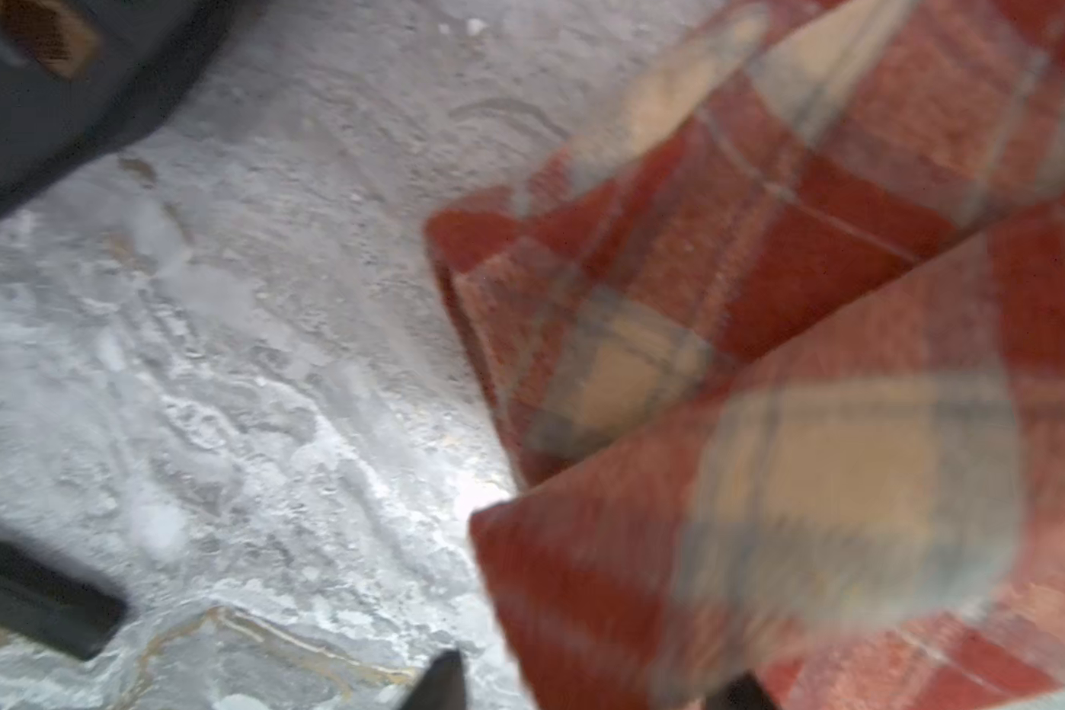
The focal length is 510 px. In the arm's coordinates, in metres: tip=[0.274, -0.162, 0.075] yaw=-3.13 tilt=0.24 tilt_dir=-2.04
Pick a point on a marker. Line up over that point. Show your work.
Marker: at (15, 593)
Going straight down, the gripper lands at: (560, 500)
Gap right in the picture ≈ -0.145 m
Gap up in the picture ≈ -0.010 m
Picture right, in the arm's axes = (cos(yaw), sin(yaw)) = (cos(-3.13), sin(-3.13)) = (-1.000, -0.012)
Picture up, in the arm's axes = (-sin(yaw), cos(yaw)) = (0.012, -1.000)
Move = gap right · picture right + gap up · picture up = -0.145 · (-1.000, -0.012) + (-0.010) · (0.012, -1.000) = (0.145, 0.012) m
New position = tip + move = (0.274, -0.162) + (0.145, 0.012) = (0.419, -0.150) m
Distance to move = √(0.145² + 0.012²) = 0.145 m
Lined up before moving (within 0.02 m)? 0.145 ≥ 0.02, so no
